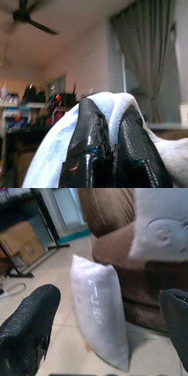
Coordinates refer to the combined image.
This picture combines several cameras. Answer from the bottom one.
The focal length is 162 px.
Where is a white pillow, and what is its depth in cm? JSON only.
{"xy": [100, 310], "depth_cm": 50.1}
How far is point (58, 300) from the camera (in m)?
0.098
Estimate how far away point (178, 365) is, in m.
0.553
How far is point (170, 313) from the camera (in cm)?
9.1
